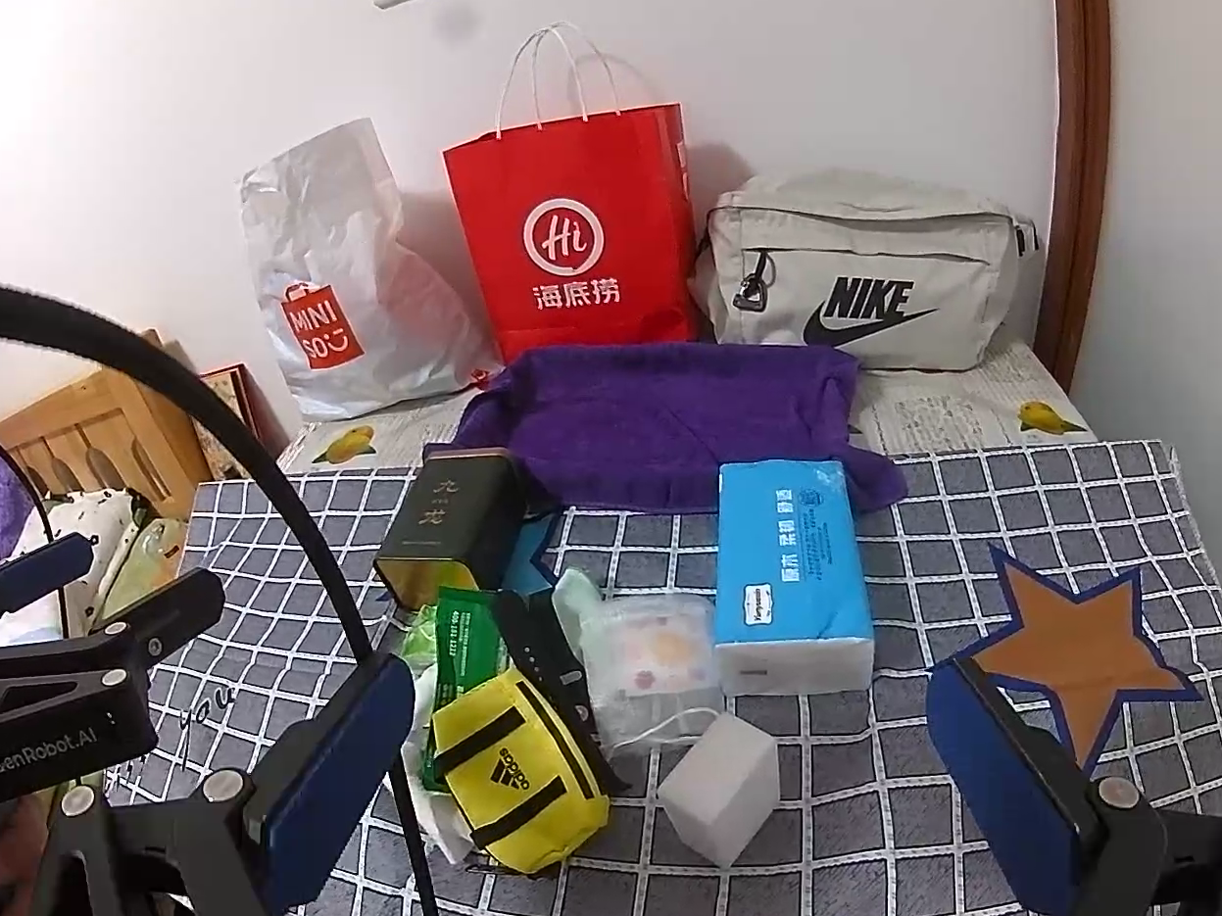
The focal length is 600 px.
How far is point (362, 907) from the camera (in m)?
0.25
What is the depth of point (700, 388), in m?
0.60
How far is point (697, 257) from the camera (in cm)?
65.9
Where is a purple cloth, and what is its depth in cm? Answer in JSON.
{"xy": [617, 427], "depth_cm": 56.8}
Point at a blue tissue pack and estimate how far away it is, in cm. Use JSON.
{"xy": [792, 631], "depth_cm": 31.0}
